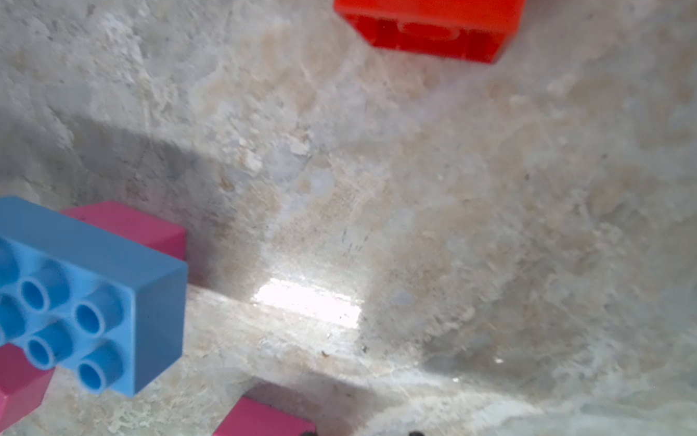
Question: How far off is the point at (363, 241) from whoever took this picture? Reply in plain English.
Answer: It's about 11 centimeters away.

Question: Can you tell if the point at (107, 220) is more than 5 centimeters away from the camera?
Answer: Yes.

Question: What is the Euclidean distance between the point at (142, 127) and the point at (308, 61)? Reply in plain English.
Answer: Estimated: 6 centimeters.

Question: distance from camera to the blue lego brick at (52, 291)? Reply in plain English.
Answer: The depth is 9 centimeters.

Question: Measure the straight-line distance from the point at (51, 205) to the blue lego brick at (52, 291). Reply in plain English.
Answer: Around 7 centimeters, point to point.

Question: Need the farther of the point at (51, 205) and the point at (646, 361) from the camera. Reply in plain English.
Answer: That would be the point at (51, 205).

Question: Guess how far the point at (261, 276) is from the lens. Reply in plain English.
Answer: 12 centimeters or so.

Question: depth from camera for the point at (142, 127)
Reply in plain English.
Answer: About 12 centimeters.

